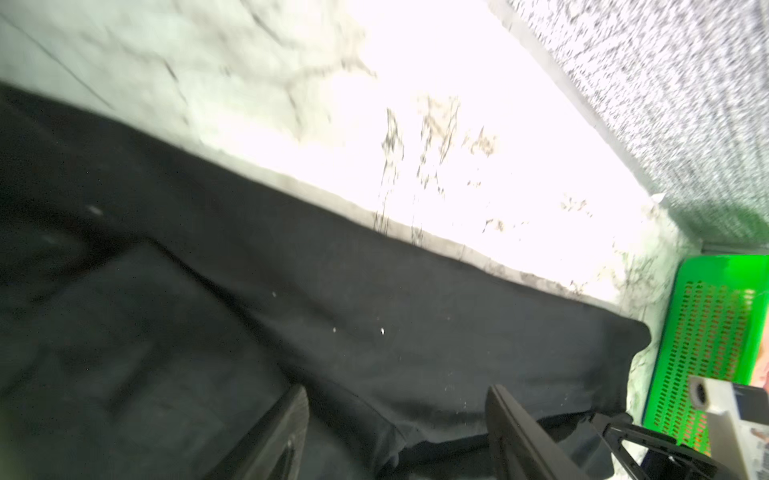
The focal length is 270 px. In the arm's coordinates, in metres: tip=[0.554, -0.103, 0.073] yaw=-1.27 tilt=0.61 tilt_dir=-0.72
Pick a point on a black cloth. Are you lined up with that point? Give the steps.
Black cloth: pixel (190, 292)
Going straight down, the gripper lands at: (338, 330)
Offset right in the picture ≈ -0.060 m
Offset up in the picture ≈ 0.032 m
Picture right, in the arm's axes = (cos(yaw), sin(yaw)) = (cos(-1.27), sin(-1.27)) = (0.296, -0.955)
Picture up, in the arm's axes = (-sin(yaw), cos(yaw)) = (0.955, 0.296)
Move = offset right · picture right + offset up · picture up = -0.060 · (0.296, -0.955) + 0.032 · (0.955, 0.296) = (0.013, 0.067) m
New position = tip + move = (0.554, -0.103) + (0.013, 0.067) = (0.567, -0.036) m
Distance to move = √(0.013² + 0.067²) = 0.068 m
Lined up (within 0.02 m)? 0.068 ≥ 0.02, so no
